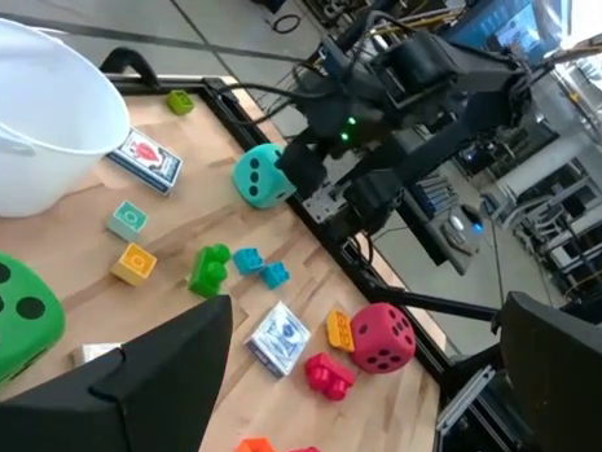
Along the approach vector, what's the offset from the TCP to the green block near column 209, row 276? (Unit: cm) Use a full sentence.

Counting only the direction the gripper points, the green block near column 209, row 276 is ahead of the jaw tips by 34.5cm.

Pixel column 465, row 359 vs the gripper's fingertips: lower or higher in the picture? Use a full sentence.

In the picture, pixel column 465, row 359 appears lower than the gripper's fingertips.

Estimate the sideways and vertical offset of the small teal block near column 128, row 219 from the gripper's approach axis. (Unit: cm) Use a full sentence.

The alignment correction needed for the small teal block near column 128, row 219 in the gripper's own frame is 22.7cm to the left and 8.2cm down.

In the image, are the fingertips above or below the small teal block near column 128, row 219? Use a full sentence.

In the image, the fingertips are below the small teal block near column 128, row 219.

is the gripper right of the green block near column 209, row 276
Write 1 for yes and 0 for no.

1

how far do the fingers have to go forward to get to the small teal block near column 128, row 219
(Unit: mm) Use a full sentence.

In the pointing direction, the distance still to close between the jaws and the small teal block near column 128, row 219 is 338mm.

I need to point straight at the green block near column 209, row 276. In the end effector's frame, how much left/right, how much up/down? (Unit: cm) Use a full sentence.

The in-plane displacement from the gripper axis to the green block near column 209, row 276 amounts to 14.7cm to the left and 15.4cm down.

